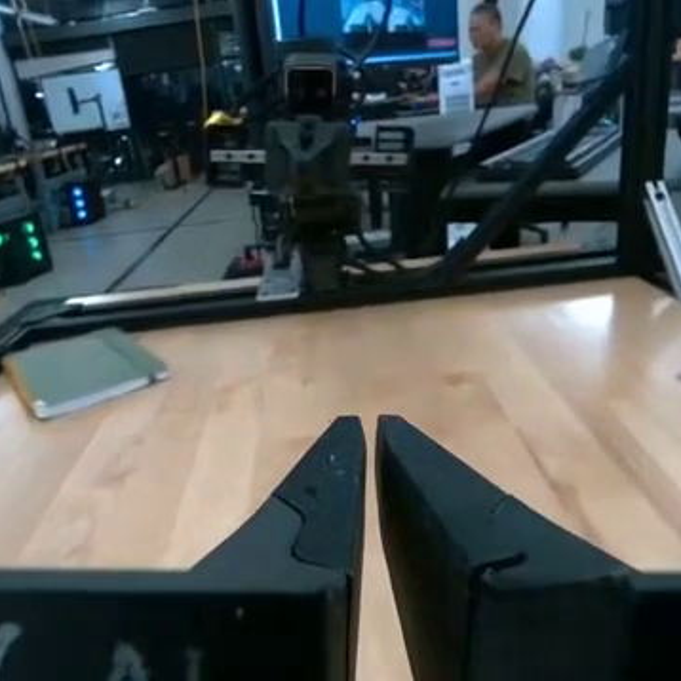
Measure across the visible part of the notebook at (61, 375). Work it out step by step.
Real span ≈ 13.0 cm
Endpoints: (16, 390), (145, 350)
Apparent span = √((145 - 16)² + (390 - 350)²) = 135 px
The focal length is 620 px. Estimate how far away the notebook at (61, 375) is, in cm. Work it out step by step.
Depth = focal length × real span / apparent span = 620 × 13.0 / 135 = 59.7 cm
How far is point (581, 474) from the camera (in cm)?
38.4
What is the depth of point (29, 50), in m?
5.213
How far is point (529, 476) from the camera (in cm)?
38.8
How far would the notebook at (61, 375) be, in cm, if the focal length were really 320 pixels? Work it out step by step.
Depth = focal length × real span / apparent span = 320 × 13.0 / 135 = 30.8 cm
